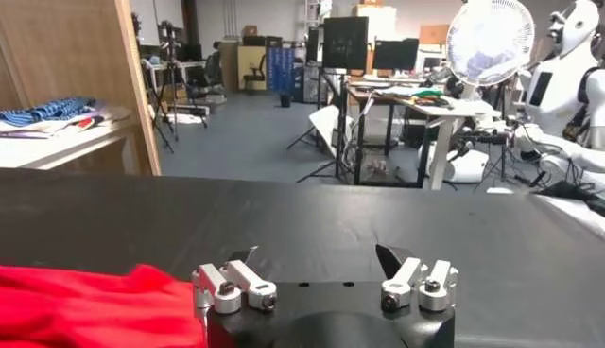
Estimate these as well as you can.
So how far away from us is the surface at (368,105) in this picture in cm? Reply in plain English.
I'd say 202.1 centimeters.
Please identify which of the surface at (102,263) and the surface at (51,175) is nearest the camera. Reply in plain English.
The surface at (102,263) is the nearer one.
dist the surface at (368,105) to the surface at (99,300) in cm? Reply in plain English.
Roughly 191.8 centimeters in a straight line.
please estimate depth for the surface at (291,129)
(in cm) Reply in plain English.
Approximately 423.4 centimeters.
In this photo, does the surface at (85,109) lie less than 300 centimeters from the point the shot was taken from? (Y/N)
Y.
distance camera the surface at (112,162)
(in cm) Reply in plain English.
It's roughly 122.0 centimeters from the lens.
